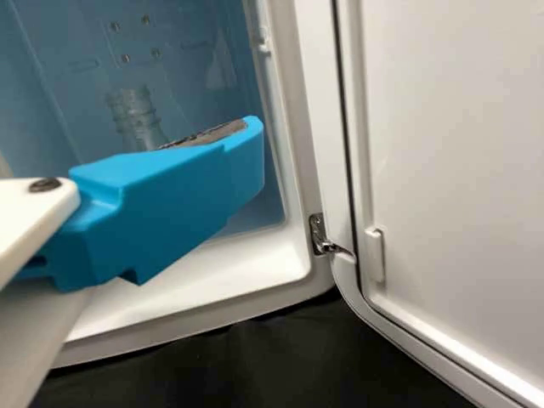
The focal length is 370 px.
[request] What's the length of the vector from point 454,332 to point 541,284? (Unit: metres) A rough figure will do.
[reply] about 0.06 meters
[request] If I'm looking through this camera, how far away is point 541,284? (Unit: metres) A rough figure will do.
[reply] about 0.14 meters
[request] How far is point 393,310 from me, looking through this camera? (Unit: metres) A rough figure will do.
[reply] about 0.22 meters
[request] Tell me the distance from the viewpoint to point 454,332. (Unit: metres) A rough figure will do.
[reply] about 0.19 meters
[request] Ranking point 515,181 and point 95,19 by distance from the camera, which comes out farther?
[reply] point 95,19
